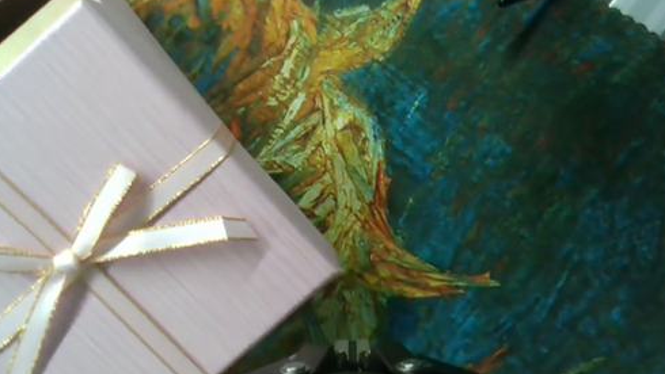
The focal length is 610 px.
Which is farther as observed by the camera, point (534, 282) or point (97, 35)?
point (534, 282)

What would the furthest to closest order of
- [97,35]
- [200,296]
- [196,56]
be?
[196,56] > [200,296] > [97,35]

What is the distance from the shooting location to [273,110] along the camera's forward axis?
33.6cm

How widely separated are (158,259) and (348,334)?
11.0cm

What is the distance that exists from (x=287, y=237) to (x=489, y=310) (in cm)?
11.8

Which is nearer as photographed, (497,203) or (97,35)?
(97,35)

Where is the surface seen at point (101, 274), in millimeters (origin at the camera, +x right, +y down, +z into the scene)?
(-95, 36, 259)

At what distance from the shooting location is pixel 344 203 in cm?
32.4

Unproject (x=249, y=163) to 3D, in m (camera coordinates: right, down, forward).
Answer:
(-0.037, -0.011, 0.273)

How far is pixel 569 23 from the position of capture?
12.48 inches

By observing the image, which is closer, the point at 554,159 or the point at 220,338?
the point at 220,338

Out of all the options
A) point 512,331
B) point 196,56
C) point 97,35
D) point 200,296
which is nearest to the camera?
point 97,35

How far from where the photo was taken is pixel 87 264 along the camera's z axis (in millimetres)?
255

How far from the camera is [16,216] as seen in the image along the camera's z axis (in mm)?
252

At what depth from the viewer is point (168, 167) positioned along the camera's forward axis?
0.253m

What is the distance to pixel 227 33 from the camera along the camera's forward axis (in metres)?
0.342

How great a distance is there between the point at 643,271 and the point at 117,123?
0.256m

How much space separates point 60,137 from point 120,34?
0.154 feet

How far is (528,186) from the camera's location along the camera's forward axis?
0.312 meters

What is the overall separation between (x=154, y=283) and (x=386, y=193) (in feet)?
0.409

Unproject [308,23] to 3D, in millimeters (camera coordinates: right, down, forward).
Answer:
(-13, -90, 336)

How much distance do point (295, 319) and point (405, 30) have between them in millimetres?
164

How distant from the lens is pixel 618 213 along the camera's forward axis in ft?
1.003
